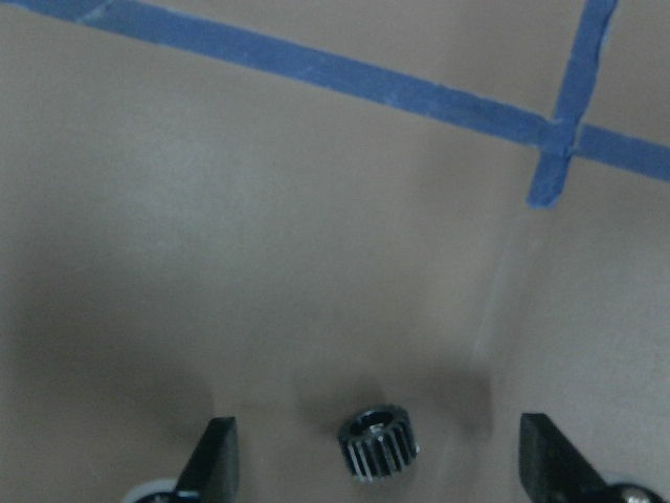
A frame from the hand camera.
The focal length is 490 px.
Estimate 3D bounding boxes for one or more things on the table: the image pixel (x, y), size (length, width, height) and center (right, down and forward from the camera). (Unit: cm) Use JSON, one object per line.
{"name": "black metal gear", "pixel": [377, 442], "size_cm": [2.1, 1.5, 1.6], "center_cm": [1.3, 5.6, 14.5]}

